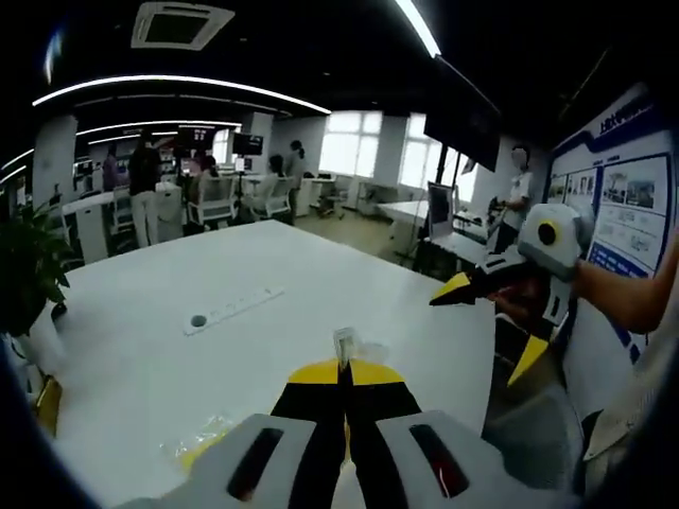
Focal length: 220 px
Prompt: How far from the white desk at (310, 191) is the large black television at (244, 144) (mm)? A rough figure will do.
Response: A straight line from the large black television at (244, 144) to the white desk at (310, 191) would be 1680mm long.

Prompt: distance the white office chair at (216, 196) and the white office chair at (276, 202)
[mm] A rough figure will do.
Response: The direct distance between the white office chair at (216, 196) and the white office chair at (276, 202) works out to 886mm.

